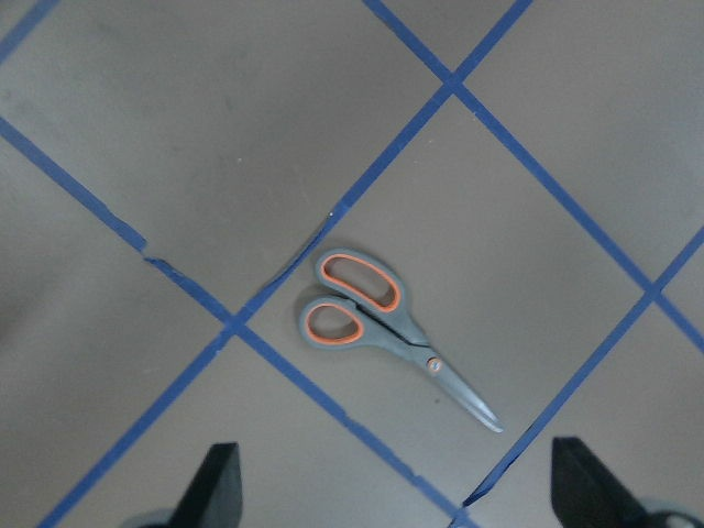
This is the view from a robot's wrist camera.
**Question:** The surface at (53, 138) or the surface at (641, 190), farther from camera? Reply in plain English.
**Answer:** The surface at (641, 190) is more distant.

**Question:** Give an estimate of the distance between the surface at (661, 484) and the surface at (53, 138). [centimetres] Reply in plain English.
**Answer:** Roughly 54.5 cm in a straight line.

**Question:** Which has the larger depth value, the surface at (30, 424) or the surface at (661, 484)? Reply in plain English.
**Answer:** It's the surface at (661, 484).

**Question:** What is the depth value of the surface at (440, 175), in centimetres? Reply in plain English.
**Answer:** Depth: 38.3 cm.

